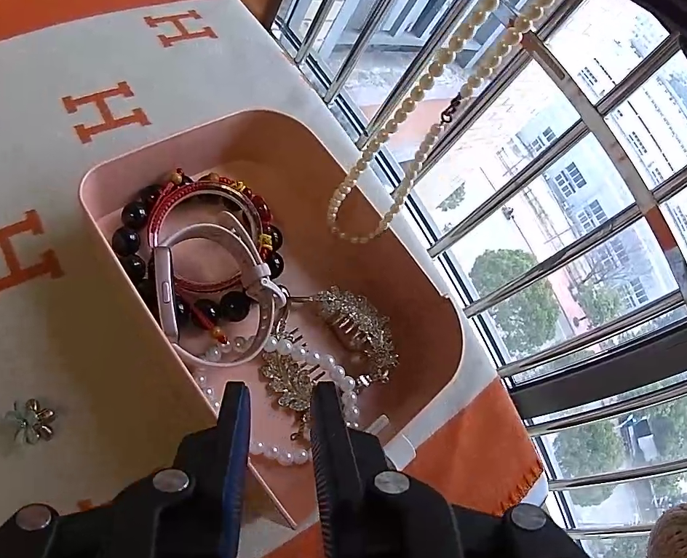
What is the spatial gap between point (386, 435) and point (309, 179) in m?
0.146

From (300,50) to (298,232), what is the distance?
2.316 ft

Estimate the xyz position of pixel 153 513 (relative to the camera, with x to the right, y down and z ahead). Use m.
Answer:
(-0.030, 0.039, 0.062)

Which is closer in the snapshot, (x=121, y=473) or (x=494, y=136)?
(x=121, y=473)

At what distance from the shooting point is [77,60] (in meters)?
0.243

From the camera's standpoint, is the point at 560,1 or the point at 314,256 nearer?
the point at 314,256

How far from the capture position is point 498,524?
0.233 ft

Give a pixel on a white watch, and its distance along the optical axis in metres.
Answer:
[169, 293], 0.174 metres

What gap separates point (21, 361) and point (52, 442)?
4.2 centimetres

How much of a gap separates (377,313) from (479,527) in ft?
0.573

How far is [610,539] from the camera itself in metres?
0.665

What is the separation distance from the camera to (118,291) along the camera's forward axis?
0.199 m

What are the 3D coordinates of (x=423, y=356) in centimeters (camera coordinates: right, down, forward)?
(4.3, 4.0, 23.3)

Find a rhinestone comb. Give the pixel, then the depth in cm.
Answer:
(359,319), 23.6 cm

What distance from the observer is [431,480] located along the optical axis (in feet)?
0.774

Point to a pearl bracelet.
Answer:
(333, 366)

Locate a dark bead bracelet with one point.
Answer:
(137, 235)

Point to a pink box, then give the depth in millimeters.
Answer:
(275, 148), 251 millimeters

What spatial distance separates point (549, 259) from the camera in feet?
1.894

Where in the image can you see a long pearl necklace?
[425, 83]

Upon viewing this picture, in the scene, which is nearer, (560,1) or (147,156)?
(147,156)

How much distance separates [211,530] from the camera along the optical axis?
0.212 ft

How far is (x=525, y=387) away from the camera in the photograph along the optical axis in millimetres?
702
